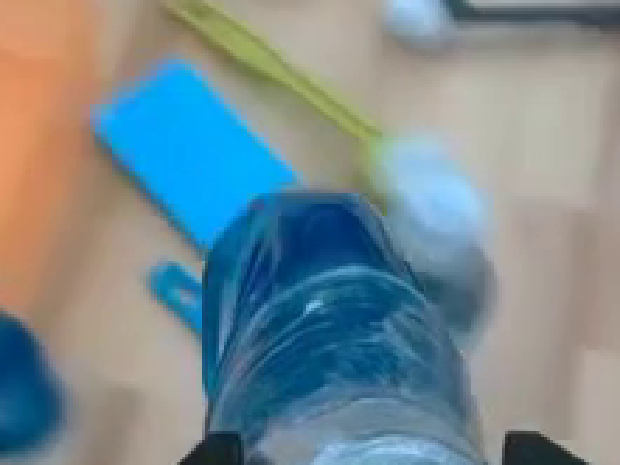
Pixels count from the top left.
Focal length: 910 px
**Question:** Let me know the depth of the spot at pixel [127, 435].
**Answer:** 42.6 centimeters

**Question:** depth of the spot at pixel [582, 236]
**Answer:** 49.5 centimeters

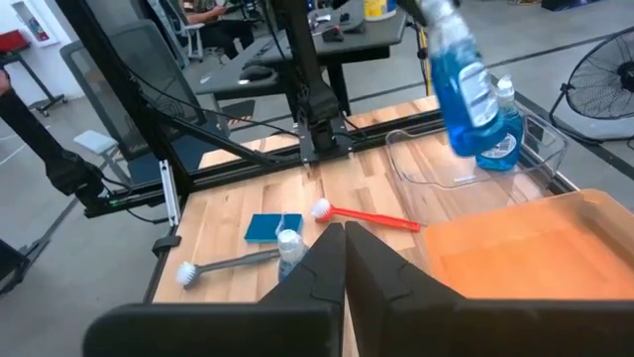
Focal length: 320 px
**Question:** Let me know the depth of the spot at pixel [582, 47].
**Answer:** 269.9 centimeters

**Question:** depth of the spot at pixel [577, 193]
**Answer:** 45.6 centimeters

